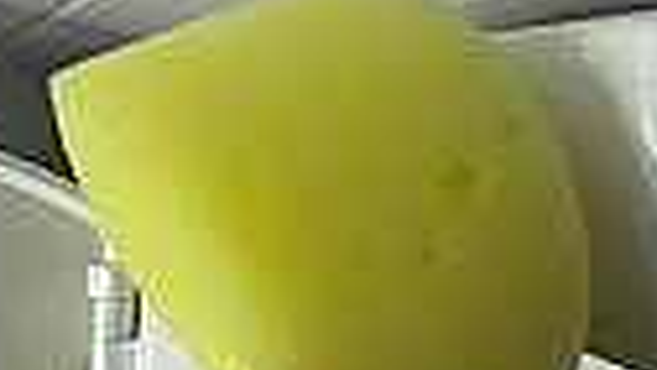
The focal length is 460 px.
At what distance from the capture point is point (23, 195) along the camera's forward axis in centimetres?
26.0

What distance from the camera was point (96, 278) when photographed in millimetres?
267

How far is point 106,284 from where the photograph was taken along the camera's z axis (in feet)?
0.872

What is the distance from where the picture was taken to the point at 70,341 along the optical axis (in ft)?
0.888

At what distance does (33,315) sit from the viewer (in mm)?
265
